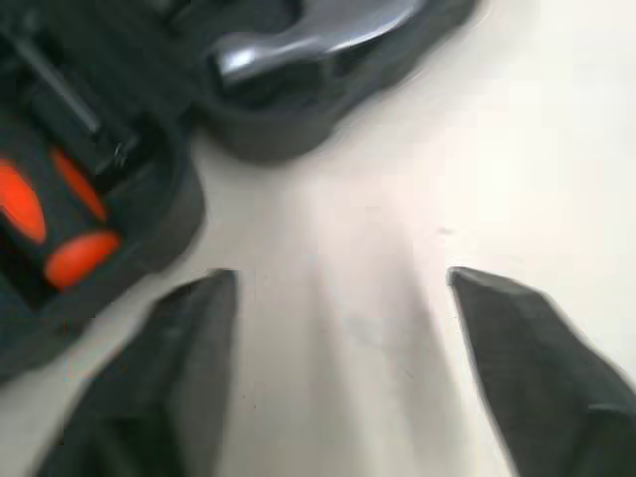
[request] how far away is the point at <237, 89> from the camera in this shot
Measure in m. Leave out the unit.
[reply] 0.122
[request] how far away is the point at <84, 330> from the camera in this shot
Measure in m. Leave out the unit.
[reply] 0.111
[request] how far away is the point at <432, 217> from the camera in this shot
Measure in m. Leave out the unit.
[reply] 0.120
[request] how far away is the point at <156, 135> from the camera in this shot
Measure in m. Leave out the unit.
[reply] 0.123
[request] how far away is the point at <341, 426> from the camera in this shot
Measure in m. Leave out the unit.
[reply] 0.101
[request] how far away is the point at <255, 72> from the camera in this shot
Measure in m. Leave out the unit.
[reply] 0.121
